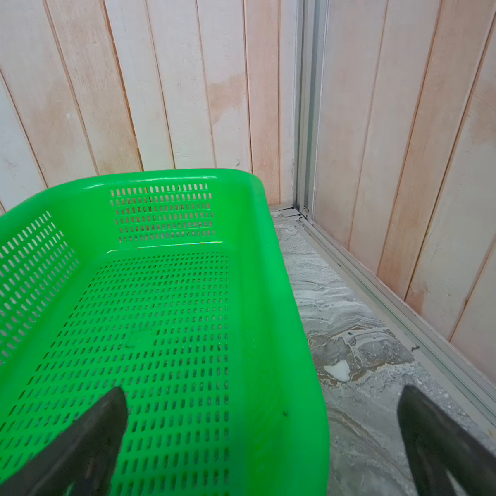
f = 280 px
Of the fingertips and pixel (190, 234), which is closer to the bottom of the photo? the fingertips
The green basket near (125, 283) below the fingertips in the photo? no
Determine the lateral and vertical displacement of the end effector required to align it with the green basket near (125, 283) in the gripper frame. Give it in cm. left: 17.0, down: 10.0
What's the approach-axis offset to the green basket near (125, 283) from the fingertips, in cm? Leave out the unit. 21.5
